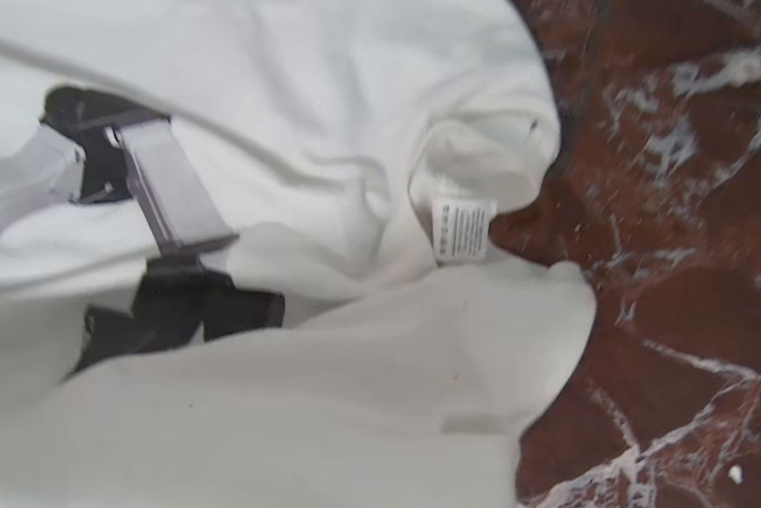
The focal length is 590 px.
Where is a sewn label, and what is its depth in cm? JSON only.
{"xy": [462, 218], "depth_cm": 28.9}
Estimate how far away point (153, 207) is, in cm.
30.8
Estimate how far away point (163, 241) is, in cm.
30.6
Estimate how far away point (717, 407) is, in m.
0.294
